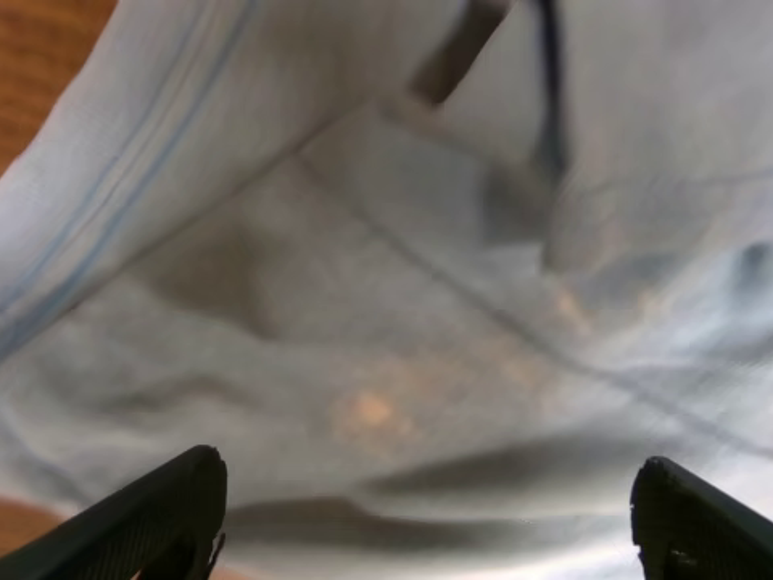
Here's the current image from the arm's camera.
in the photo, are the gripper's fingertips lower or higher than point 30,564 Higher
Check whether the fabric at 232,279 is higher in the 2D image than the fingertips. Yep
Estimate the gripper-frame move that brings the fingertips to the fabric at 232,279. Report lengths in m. Left by 0.045 meters; up by 0.022 meters; forward by 0.038 meters
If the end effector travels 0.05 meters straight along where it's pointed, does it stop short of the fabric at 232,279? Nope
